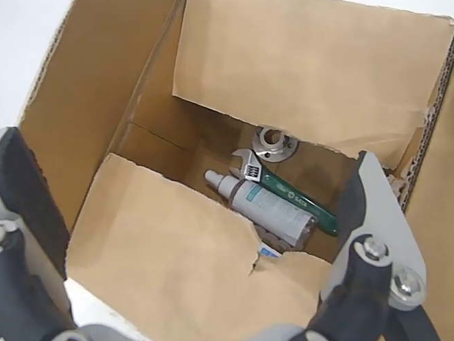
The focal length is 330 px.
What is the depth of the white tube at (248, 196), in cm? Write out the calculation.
Real span ≈ 13.7 cm
Edges: (208, 170), (308, 235)
Apparent span = √((308 - 208)² + (235 - 170)²) = 119 px
Distance = focal length × real span / apparent span = 330 × 13.7 / 119 = 38.0 cm
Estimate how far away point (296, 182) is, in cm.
39.2
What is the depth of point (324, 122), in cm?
26.8
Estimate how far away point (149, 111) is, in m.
0.334
